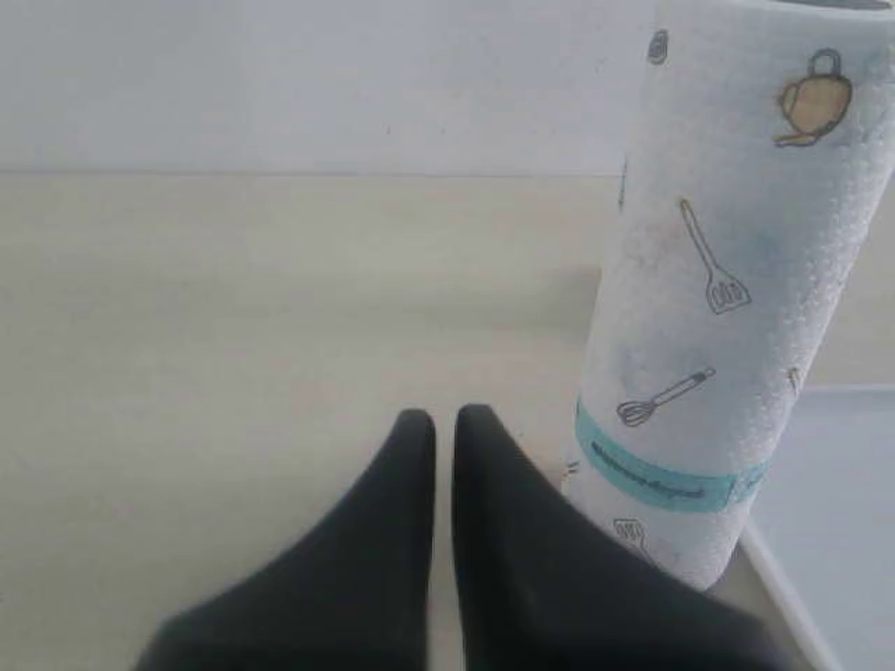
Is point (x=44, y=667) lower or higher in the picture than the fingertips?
Lower
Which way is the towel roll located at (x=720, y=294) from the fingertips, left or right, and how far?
Right: 8.4 cm
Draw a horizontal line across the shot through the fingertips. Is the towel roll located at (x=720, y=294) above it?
Yes
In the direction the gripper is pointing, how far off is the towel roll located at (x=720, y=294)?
Approximately 10.2 cm
